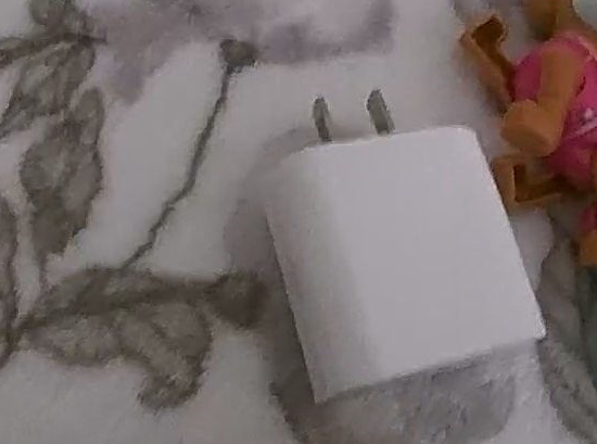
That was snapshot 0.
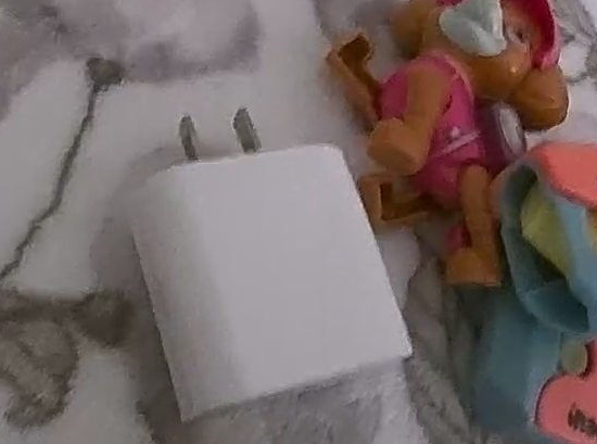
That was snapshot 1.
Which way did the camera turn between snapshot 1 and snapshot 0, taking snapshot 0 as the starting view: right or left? Right.
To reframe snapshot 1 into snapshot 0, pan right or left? Left.
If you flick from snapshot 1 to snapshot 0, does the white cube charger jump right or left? Right.
